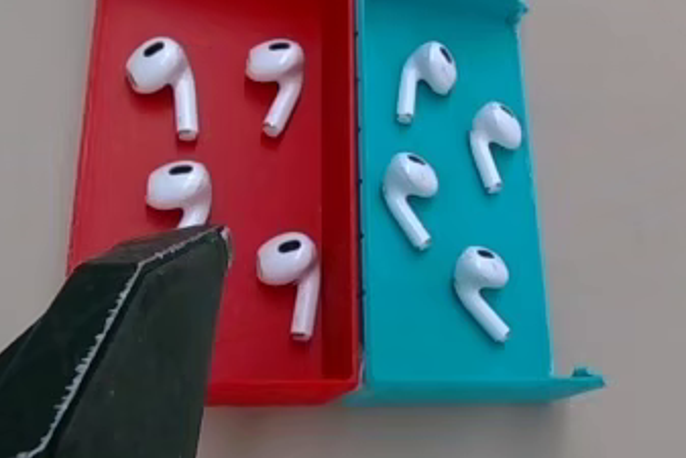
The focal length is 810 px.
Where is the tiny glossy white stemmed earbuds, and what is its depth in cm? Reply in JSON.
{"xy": [286, 82], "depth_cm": 25.5}
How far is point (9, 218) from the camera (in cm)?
21.9
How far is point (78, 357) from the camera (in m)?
0.065
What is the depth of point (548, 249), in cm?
27.9
